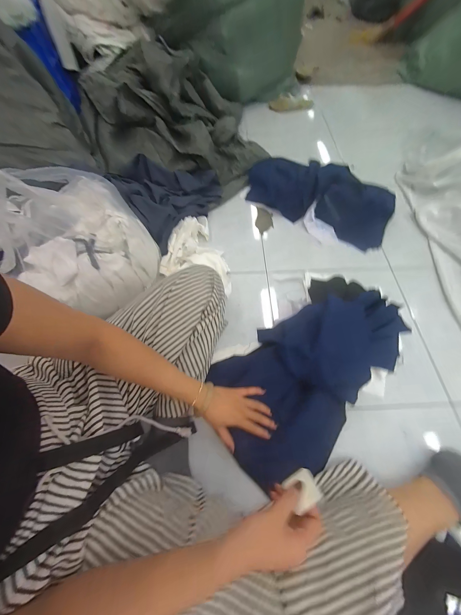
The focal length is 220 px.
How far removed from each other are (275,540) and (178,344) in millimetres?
324

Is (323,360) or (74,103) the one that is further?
(74,103)

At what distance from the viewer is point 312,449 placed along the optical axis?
17.88 inches

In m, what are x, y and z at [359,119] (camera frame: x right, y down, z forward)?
(0.622, -0.904, 1.081)

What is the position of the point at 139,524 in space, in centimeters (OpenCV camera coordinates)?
(-13.7, 32.7, 33.9)

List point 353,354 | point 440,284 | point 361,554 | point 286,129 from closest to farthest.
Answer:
point 361,554
point 353,354
point 440,284
point 286,129

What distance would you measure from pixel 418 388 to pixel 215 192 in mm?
841

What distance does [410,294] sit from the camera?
2.254 ft

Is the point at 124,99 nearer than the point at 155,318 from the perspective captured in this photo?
No

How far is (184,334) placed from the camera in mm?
466

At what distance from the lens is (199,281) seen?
1.673 ft

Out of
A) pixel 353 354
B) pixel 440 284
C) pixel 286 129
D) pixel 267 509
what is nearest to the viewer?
pixel 267 509

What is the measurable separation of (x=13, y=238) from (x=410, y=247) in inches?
43.55

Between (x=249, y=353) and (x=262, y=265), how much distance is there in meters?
0.29

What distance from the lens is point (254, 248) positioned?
2.476 ft

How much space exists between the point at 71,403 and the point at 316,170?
941 millimetres

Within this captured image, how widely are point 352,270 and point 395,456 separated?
19.30 inches

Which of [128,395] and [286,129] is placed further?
[286,129]

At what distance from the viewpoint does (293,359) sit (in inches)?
19.71

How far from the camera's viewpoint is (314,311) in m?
0.54

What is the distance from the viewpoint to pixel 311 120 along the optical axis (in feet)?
3.59

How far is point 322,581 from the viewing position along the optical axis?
0.31 m

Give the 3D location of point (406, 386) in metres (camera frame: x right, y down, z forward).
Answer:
(0.434, 0.195, 0.554)
